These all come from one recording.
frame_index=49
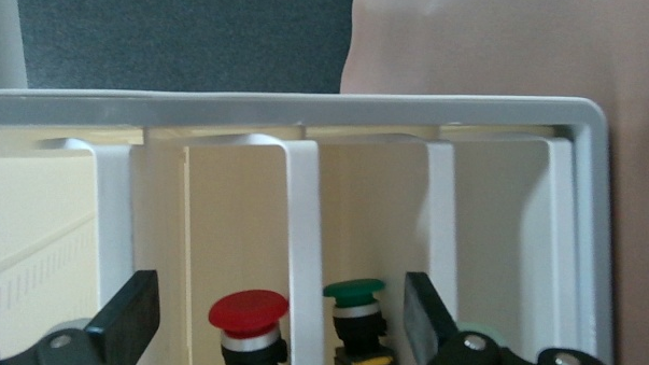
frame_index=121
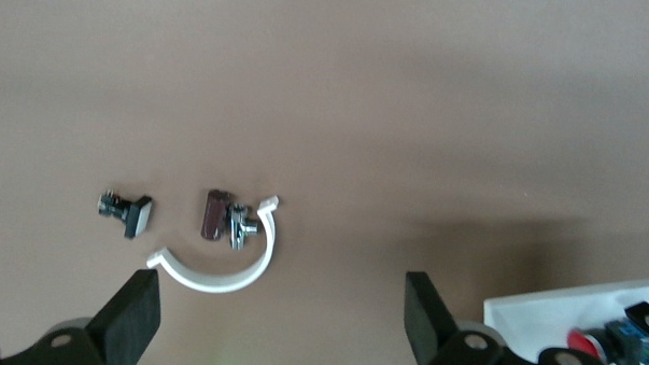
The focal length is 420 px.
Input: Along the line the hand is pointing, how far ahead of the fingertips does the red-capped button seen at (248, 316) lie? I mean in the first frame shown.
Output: Approximately 0.039 m.
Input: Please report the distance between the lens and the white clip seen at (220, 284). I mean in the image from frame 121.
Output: Approximately 0.571 m.
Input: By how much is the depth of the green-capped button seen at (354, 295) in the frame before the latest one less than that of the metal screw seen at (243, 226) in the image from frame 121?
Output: 0.298 m.
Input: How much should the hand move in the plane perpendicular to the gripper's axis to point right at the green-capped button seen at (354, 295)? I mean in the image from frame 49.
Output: Right by 0.037 m, then down by 0.037 m.
